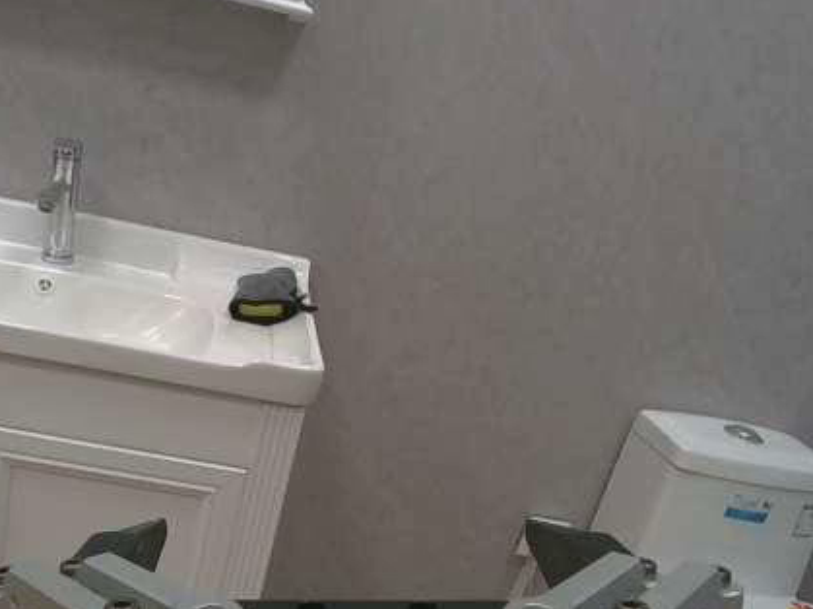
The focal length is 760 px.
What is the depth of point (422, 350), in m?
1.360
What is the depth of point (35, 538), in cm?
92.3
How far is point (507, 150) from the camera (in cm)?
124.8
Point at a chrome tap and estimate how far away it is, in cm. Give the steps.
Location: (59, 198)
Edges: (51, 262), (64, 138)
Span in pixels = √((64 − 51)² + (262 − 138)²) = 125 px
Actual span ≈ 19.3 cm
Distance = focal length × actual span ÷ span in pixels = 760 × 19.3 ÷ 125 = 117.3 cm
